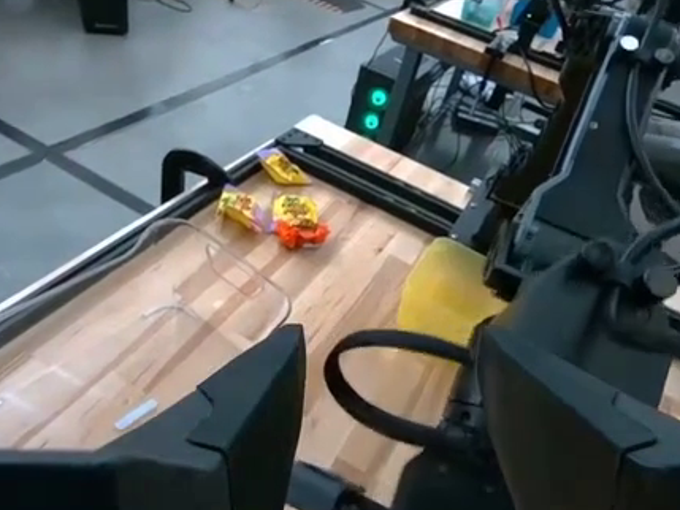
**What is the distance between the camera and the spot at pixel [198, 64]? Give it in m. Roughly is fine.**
Approximately 3.2 m

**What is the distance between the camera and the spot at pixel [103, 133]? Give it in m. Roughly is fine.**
Approximately 2.4 m

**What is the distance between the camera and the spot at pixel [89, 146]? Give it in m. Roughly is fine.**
Approximately 2.3 m

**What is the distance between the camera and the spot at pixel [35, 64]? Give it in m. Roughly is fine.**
Approximately 2.8 m

